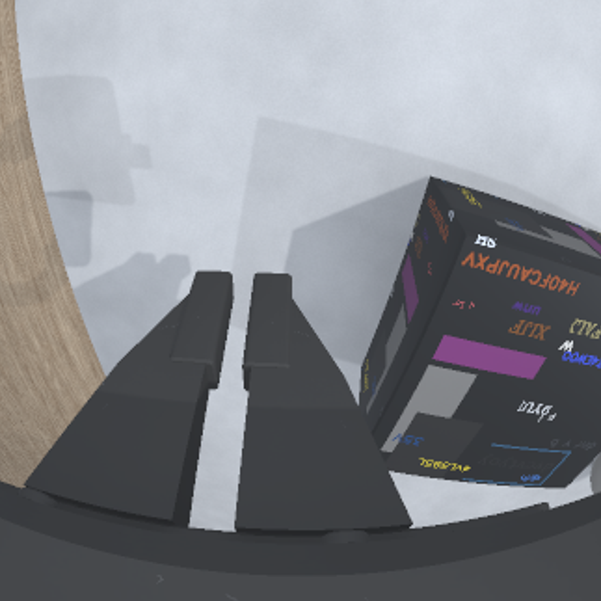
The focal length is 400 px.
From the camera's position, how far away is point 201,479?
0.854 ft

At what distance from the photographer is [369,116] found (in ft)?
0.42

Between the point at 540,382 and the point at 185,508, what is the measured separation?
103 mm

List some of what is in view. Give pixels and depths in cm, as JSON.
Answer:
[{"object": "box", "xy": [512, 343], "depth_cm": 10.0}]

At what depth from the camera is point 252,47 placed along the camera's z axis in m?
0.12

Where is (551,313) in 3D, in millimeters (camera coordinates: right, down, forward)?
(67, 6, 94)

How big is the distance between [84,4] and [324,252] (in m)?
0.15

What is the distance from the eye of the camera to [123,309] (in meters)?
0.19

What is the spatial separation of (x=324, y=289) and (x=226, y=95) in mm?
86

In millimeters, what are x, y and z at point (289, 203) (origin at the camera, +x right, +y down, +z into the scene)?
(-4, -37, 149)

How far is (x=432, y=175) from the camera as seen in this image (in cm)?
13.5

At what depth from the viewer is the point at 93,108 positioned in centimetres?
14.0

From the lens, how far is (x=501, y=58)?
4.27 inches

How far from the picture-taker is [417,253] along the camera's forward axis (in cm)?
12.9
